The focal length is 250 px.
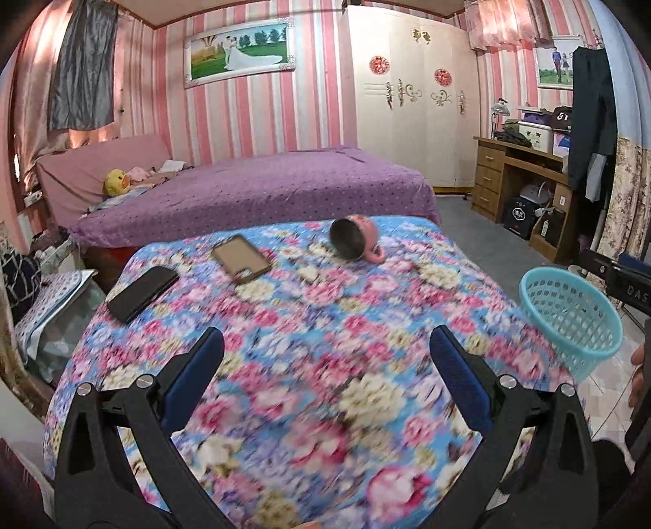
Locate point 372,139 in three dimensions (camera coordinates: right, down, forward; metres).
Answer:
(0.470, -1.187, 2.277)

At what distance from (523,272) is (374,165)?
3.750 feet

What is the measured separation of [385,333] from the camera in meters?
0.294

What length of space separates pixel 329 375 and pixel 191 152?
10.483 feet

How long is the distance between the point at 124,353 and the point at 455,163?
122.43 inches

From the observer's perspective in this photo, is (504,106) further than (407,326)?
Yes

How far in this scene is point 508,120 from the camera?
1.729 m

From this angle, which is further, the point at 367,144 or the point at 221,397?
the point at 367,144

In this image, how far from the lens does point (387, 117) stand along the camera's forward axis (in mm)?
2181

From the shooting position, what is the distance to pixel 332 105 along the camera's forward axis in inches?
102.22

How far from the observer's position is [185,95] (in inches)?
86.70

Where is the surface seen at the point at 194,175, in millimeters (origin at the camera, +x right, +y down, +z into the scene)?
(-1020, -650, 1704)

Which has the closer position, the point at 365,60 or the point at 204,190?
the point at 204,190

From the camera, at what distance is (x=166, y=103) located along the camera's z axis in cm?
218.7

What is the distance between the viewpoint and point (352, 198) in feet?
3.627

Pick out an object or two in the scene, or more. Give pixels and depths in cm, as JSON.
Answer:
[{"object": "purple bed", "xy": [260, 187], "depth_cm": 109.7}, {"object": "black phone", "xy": [142, 293], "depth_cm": 35.5}, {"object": "wooden desk", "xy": [523, 180], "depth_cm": 165.0}, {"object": "wardrobe", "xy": [411, 106], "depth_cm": 214.5}, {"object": "floral cloth", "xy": [309, 349], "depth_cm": 27.9}, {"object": "brown-cased phone", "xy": [241, 258], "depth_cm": 46.4}]

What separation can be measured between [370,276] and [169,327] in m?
0.323

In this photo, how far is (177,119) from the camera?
2.329 m
